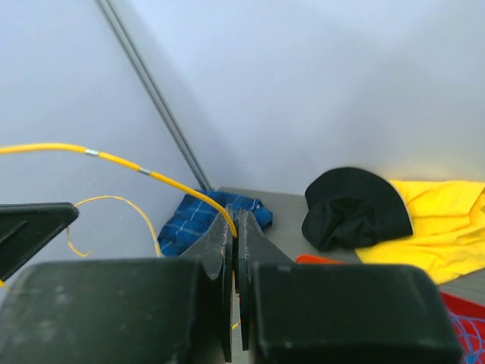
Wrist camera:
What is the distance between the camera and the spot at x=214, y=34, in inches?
26.1 in
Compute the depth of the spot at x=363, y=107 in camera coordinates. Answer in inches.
24.0 in
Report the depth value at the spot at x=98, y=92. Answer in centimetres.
75.0 cm
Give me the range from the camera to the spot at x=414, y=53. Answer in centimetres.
49.9 cm
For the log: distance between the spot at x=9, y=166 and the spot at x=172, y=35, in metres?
0.466 m
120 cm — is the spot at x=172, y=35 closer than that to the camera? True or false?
true
